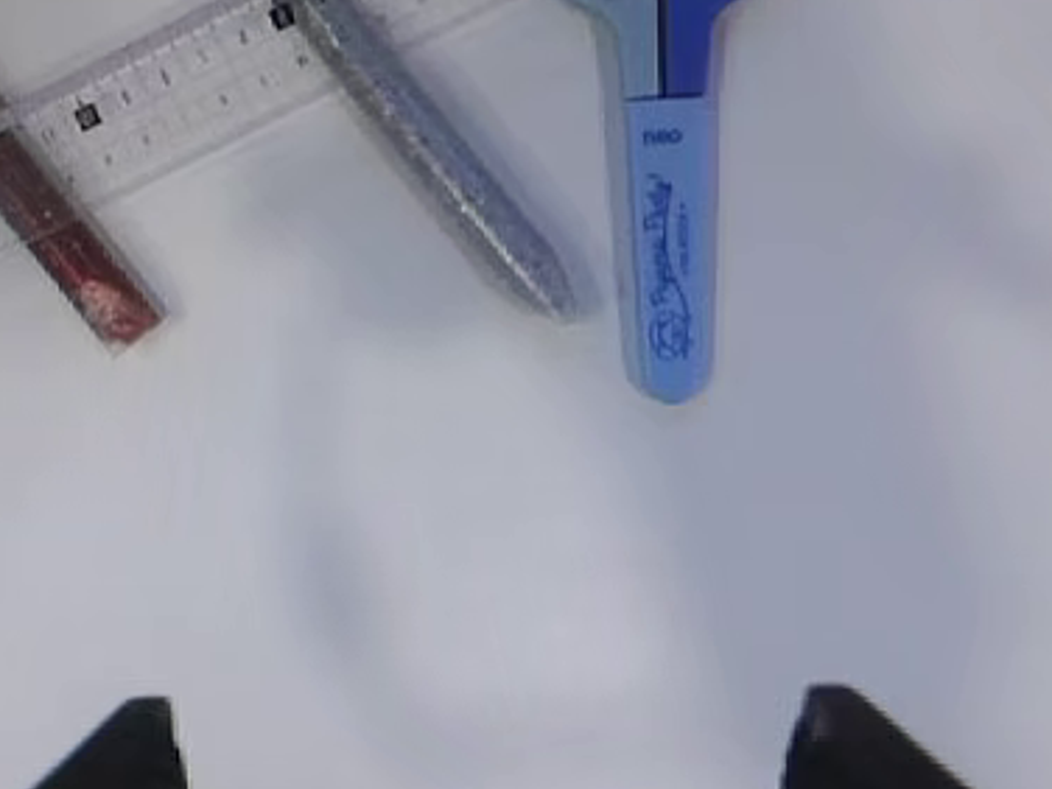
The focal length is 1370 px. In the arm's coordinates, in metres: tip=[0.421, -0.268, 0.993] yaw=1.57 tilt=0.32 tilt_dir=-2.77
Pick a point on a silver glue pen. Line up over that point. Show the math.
Silver glue pen: at (479, 214)
Going straight down, the gripper lands at: (563, 434)
Offset right in the picture ≈ -0.019 m
Offset up in the picture ≈ 0.051 m
Picture right, in the arm's axes = (cos(yaw), sin(yaw)) = (cos(1.57), sin(1.57)) = (0.001, 1.000)
Picture up, in the arm's axes = (-sin(yaw), cos(yaw)) = (-1.000, 0.001)
Move = offset right · picture right + offset up · picture up = -0.019 · (0.001, 1.000) + 0.051 · (-1.000, 0.001) = (-0.051, -0.019) m
New position = tip + move = (0.421, -0.268) + (-0.051, -0.019) = (0.370, -0.287) m
Distance to move = √((-0.051)² + (-0.019)²) = 0.054 m
Lined up already (within 0.02 m)? 0.054 ≥ 0.02, so no
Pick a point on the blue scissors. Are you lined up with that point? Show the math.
Blue scissors: at (661, 18)
Going straight down, the gripper lands at: (563, 434)
Offset right in the picture ≈ 0.022 m
Offset up in the picture ≈ 0.095 m
Picture right, in the arm's axes = (cos(yaw), sin(yaw)) = (cos(1.57), sin(1.57)) = (0.001, 1.000)
Picture up, in the arm's axes = (-sin(yaw), cos(yaw)) = (-1.000, 0.001)
Move = offset right · picture right + offset up · picture up = 0.022 · (0.001, 1.000) + 0.095 · (-1.000, 0.001) = (-0.095, 0.022) m
New position = tip + move = (0.421, -0.268) + (-0.095, 0.022) = (0.326, -0.246) m
Distance to move = √((-0.095)² + 0.022²) = 0.098 m
Lined up (within 0.02 m)? 0.098 ≥ 0.02, so no
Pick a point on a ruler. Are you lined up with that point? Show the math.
Ruler: at (144, 110)
Going straight down, the gripper lands at: (563, 434)
Offset right in the picture ≈ -0.095 m
Offset up in the picture ≈ 0.075 m
Picture right, in the arm's axes = (cos(yaw), sin(yaw)) = (cos(1.57), sin(1.57)) = (0.001, 1.000)
Picture up, in the arm's axes = (-sin(yaw), cos(yaw)) = (-1.000, 0.001)
Move = offset right · picture right + offset up · picture up = -0.095 · (0.001, 1.000) + 0.075 · (-1.000, 0.001) = (-0.075, -0.095) m
New position = tip + move = (0.421, -0.268) + (-0.075, -0.095) = (0.346, -0.363) m
Distance to move = √((-0.075)² + (-0.095)²) = 0.121 m
Lined up (within 0.02 m)? 0.121 ≥ 0.02, so no
